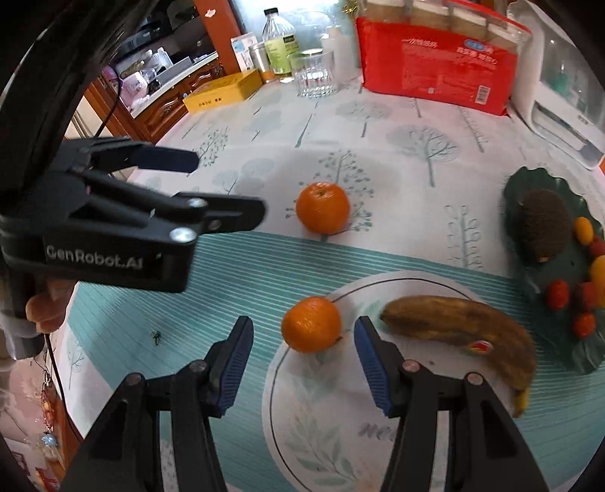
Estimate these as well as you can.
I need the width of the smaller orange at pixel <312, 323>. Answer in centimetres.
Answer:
3.9
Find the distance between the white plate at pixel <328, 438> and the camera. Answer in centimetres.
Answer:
12.7
